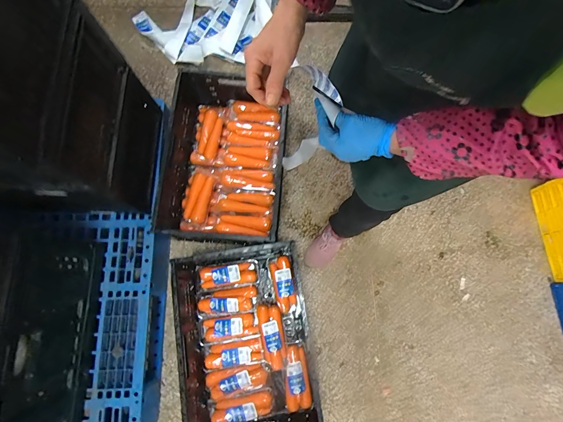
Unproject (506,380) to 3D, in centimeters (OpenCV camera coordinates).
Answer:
(86.4, 64.9, 104.1)

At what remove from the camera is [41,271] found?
0.835 metres

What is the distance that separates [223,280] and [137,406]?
465mm

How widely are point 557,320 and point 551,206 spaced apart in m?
0.457

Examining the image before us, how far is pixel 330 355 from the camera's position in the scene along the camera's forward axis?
3.573 ft

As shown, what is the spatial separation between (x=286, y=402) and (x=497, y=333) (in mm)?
862

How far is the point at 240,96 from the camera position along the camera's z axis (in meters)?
1.304

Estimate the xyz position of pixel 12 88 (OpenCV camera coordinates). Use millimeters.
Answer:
(-488, -223, 574)

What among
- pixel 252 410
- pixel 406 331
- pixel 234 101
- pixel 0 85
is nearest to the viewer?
pixel 0 85

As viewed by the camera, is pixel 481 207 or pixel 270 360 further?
pixel 481 207

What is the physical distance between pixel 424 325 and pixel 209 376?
0.834 metres

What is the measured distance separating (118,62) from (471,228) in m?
1.405

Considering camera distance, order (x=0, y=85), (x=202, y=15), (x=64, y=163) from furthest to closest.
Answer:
1. (x=202, y=15)
2. (x=64, y=163)
3. (x=0, y=85)

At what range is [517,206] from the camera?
1201 mm

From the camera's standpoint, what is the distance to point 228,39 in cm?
139.8

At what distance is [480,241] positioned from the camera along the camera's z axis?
117.4cm

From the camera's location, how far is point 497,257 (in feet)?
3.787

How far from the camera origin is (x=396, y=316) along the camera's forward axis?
3.665ft

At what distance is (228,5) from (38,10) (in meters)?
1.106

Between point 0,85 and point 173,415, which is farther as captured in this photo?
point 173,415

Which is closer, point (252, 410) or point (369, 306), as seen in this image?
point (252, 410)

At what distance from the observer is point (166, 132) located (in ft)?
3.684

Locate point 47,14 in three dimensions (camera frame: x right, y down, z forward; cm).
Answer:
(-46.2, -39.0, 62.6)
